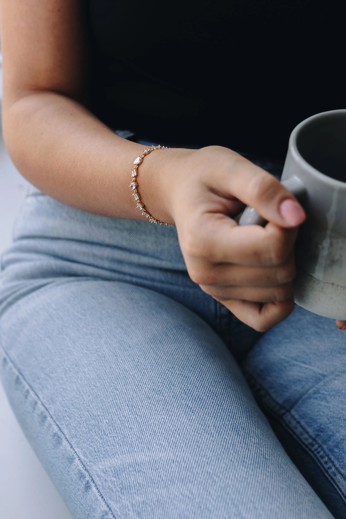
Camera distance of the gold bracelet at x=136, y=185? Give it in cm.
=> roughly 47.2 centimetres
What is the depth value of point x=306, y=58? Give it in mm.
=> roughly 520 millimetres
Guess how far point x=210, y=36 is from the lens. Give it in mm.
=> roughly 517 millimetres
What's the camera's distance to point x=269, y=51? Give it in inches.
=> roughly 20.4 inches
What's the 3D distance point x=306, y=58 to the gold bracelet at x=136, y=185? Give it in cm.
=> roughly 18.6 centimetres
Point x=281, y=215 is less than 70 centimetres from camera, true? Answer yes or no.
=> yes
